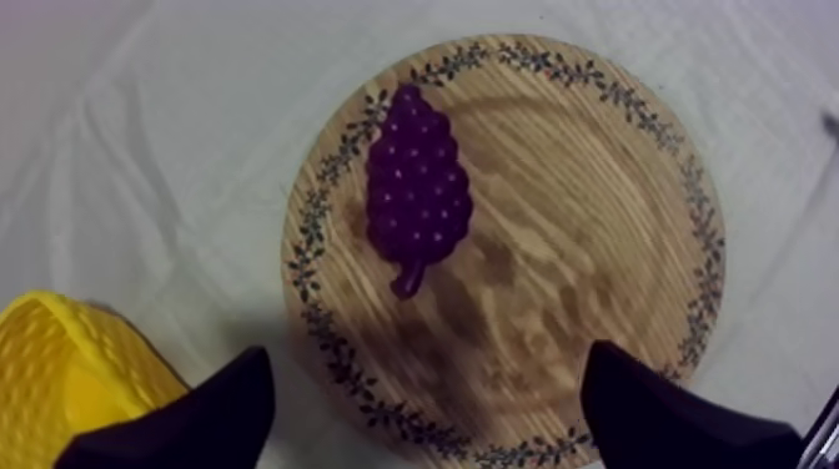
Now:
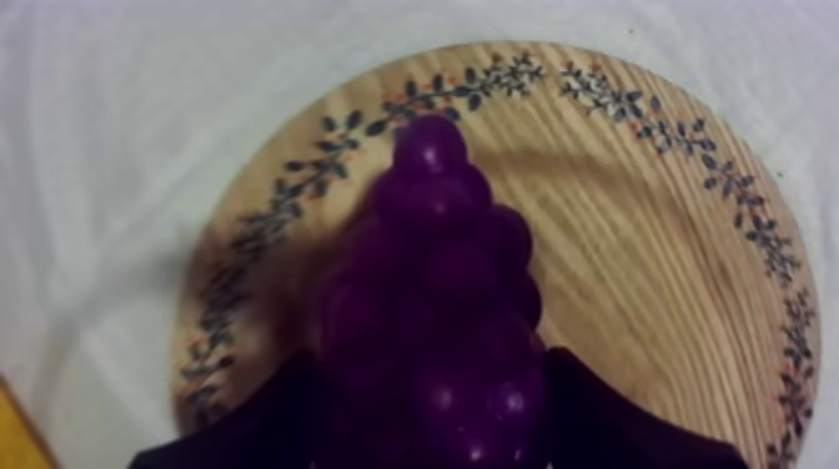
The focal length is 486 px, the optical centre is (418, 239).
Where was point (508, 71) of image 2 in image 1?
[467, 55]
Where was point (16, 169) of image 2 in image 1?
[141, 163]
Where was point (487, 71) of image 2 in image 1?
[455, 57]
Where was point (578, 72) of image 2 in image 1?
[508, 48]
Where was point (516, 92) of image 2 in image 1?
[474, 66]
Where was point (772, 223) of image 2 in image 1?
[654, 116]
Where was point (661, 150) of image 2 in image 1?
[567, 84]
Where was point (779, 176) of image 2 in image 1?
[660, 88]
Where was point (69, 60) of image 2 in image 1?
[174, 86]
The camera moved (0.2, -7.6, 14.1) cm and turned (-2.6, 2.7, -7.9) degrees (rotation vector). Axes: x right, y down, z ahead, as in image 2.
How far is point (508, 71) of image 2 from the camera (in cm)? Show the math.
In image 1: (467, 55)
Lens distortion: too large to triangulate
Depth by eye ≈ 20.9 cm
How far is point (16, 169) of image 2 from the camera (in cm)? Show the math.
In image 1: (141, 163)
Lens distortion: too large to triangulate
Depth by eye ≈ 22.9 cm
